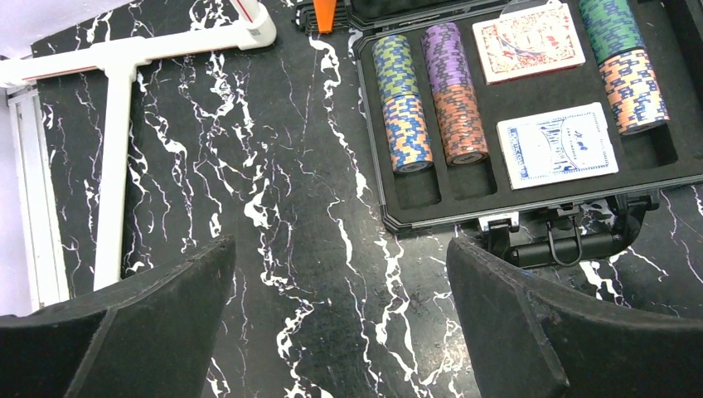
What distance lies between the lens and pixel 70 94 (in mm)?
483

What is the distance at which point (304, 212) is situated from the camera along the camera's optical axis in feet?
1.342

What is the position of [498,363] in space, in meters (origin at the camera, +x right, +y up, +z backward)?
(0.044, -0.046, -0.101)

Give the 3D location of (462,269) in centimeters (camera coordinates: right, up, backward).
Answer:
(4.3, -2.5, -13.2)

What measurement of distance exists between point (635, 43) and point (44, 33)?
2.351 ft

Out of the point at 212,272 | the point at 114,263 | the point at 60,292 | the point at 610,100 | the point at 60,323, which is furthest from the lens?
the point at 60,292

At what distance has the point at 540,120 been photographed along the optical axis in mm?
329

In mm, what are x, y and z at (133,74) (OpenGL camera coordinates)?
(-276, 167, -461)

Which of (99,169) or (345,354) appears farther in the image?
(99,169)

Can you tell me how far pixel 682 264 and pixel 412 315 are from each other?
26.6 cm

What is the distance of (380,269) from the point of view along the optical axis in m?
0.386

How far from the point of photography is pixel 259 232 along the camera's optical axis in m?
0.413

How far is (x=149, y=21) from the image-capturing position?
1.591 ft

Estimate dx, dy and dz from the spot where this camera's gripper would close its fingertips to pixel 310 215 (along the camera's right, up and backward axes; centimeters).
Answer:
(-3.7, 0.3, -25.8)

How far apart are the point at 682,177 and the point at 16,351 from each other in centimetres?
43.1

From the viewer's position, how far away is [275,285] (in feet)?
1.312

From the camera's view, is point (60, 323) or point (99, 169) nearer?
point (60, 323)

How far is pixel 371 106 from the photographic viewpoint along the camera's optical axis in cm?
36.3

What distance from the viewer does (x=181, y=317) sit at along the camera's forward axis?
0.103 meters

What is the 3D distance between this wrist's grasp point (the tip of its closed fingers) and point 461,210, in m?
0.214

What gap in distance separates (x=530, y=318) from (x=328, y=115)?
0.370 m

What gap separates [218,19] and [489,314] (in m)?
0.501

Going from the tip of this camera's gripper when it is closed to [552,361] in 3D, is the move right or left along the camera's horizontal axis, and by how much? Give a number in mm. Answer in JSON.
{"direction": "right", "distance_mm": 46}

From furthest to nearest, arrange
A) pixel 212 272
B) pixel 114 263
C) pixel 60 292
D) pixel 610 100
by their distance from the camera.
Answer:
pixel 60 292 → pixel 114 263 → pixel 610 100 → pixel 212 272

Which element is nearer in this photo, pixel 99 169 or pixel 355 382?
pixel 355 382

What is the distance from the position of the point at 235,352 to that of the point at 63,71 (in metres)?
0.433

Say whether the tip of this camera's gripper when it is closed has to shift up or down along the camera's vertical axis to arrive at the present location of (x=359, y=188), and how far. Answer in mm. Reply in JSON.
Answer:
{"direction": "up", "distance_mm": 33}
